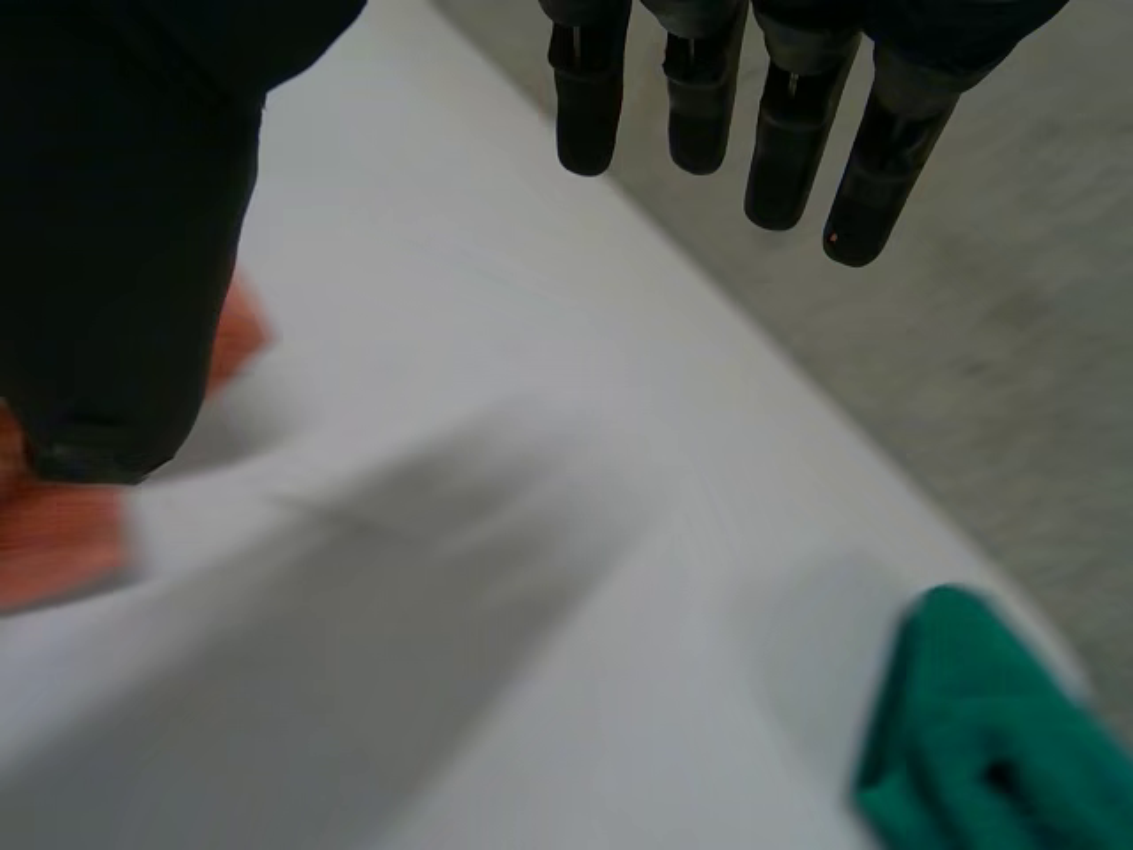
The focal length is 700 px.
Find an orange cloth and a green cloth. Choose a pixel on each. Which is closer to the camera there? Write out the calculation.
Orange cloth: pixel (71, 533), depth ≈ 18.0 cm
Green cloth: pixel (992, 734), depth ≈ 24.7 cm
Comparison: 18.0 < 24.7
Closer: orange cloth
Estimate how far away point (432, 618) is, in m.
0.239
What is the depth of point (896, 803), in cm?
26.8
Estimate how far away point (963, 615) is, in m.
0.377
